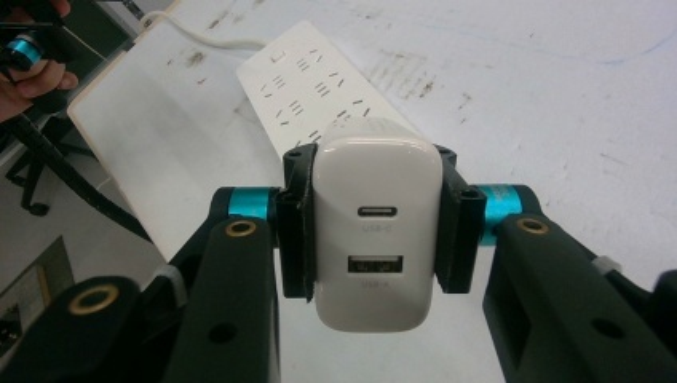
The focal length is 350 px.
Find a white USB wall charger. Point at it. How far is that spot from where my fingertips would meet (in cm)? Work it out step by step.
Where the fingertips would meet: at (365, 211), depth ≈ 11.2 cm
White USB wall charger: at (376, 232), depth ≈ 8.9 cm
Forward = object depth - fingertip depth = 8.9 - 11.2 = -2.3 cm
Right of the fingertips ≈ 0.1 cm
Down from the fingertips ≈ 0.4 cm
Total distance = √(forward² + right² + down²) = √((-2.3)² + 0.1² + 0.4²) = 2.3 cm
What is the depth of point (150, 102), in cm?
43.2
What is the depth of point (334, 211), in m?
0.088
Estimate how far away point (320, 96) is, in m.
0.270
